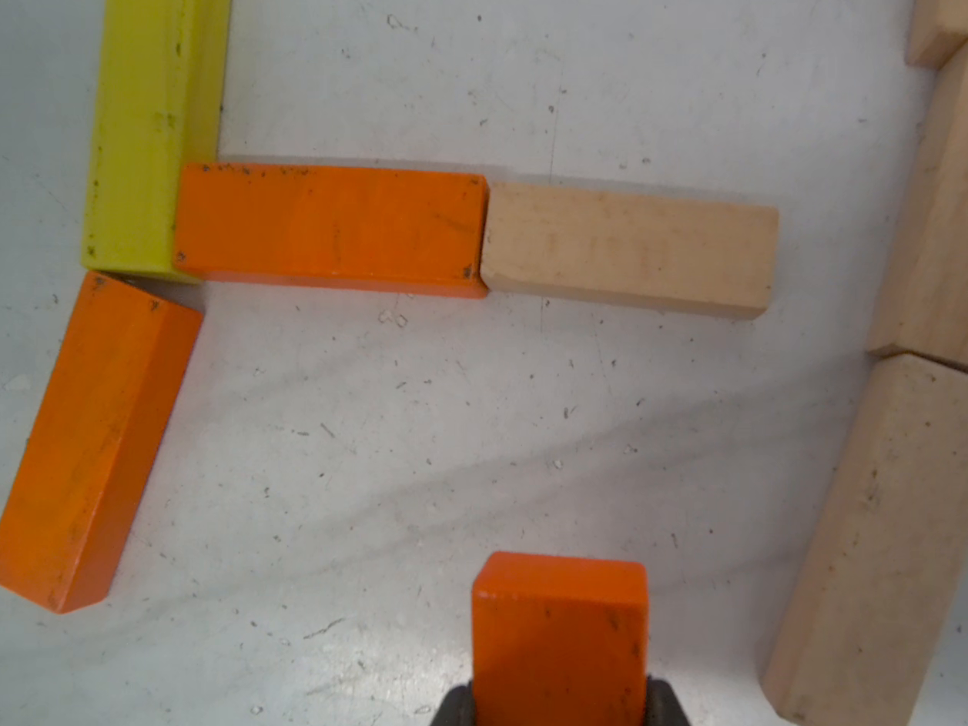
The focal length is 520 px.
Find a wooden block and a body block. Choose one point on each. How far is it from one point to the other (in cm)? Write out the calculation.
Wooden block: at (895, 548), depth ≈ 12.5 cm
Body block: at (626, 248), depth ≈ 13.6 cm
Difference in the image plane ≈ 9.5 cm
Depth difference = 13.6 - 12.5 = 1.1 cm
Total distance = sqrt(difference in the image plane^2 + depth difference^2) = sqrt(9.5^2 + 1.1^2) = 9.6 cm
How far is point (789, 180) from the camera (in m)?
0.145
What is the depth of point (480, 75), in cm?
15.6
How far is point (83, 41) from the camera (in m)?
0.169
